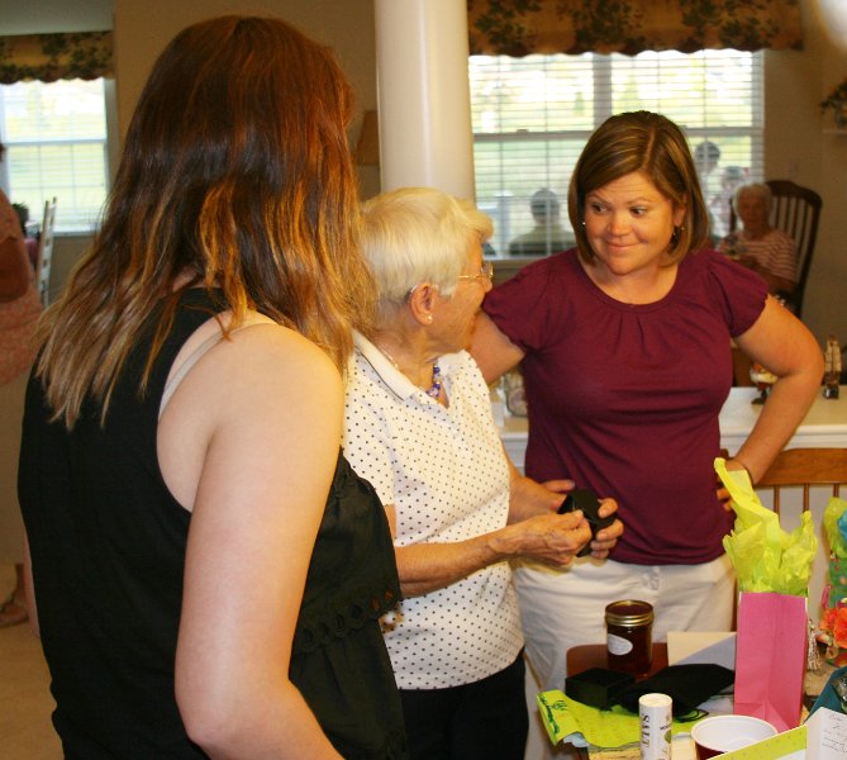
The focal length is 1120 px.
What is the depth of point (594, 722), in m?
1.430
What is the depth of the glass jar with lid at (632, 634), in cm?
158.8
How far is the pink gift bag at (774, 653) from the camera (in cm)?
137.3
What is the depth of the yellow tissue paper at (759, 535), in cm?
133.9
